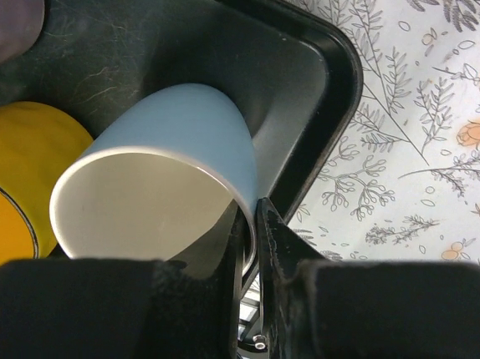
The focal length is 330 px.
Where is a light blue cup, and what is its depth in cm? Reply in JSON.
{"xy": [154, 183], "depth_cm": 17.5}
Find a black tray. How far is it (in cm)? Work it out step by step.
Position in the image: (134, 29)
Edges: (46, 19), (344, 127)
Apparent size = sqrt((344 - 46)^2 + (127 - 19)^2) = 317 px
Physical size: about 18.8 cm
Depth = focal length * physical size / apparent size = 330 * 18.8 / 317 = 19.6 cm
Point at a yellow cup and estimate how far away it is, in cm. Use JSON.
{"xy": [31, 139], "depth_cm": 17.6}
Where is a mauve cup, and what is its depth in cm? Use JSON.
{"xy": [12, 2], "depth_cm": 15.9}
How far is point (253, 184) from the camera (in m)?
0.14
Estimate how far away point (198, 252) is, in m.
0.08
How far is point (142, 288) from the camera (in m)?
0.03
